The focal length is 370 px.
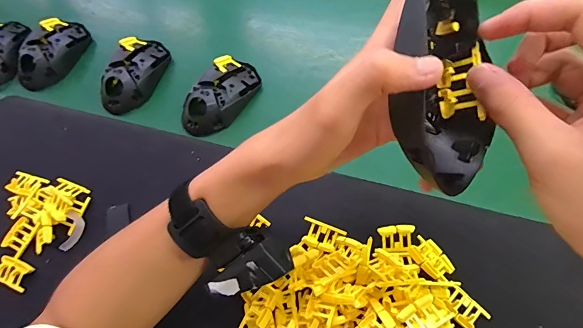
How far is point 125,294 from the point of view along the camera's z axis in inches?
10.82

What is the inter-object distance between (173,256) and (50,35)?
42.7 centimetres

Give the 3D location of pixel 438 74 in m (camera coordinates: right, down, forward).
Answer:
(0.068, -0.041, 0.170)

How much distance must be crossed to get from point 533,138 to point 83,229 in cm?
42.3

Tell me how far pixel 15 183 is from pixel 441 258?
47.1 centimetres

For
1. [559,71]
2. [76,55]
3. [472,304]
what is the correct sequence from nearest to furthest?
[559,71]
[472,304]
[76,55]

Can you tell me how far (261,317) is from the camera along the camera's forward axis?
1.062ft

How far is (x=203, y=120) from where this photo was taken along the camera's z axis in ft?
1.483

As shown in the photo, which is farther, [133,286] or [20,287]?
[20,287]

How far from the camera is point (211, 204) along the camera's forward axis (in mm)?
250

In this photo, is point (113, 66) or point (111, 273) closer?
point (111, 273)

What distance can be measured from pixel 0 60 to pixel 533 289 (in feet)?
2.333

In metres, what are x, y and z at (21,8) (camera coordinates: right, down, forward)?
(-0.699, -0.401, 0.975)

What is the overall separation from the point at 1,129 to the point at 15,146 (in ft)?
0.106

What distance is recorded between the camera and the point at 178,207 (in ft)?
0.848

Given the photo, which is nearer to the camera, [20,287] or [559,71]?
[559,71]

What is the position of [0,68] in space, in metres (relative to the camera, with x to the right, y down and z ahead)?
(-0.402, -0.132, 0.517)

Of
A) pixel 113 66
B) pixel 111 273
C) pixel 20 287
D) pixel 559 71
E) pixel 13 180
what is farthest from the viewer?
pixel 113 66

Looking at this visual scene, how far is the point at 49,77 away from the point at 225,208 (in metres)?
0.416

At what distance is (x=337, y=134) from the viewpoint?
0.632 ft

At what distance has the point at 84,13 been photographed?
970mm

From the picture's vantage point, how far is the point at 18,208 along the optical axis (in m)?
0.406

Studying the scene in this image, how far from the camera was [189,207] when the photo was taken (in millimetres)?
253
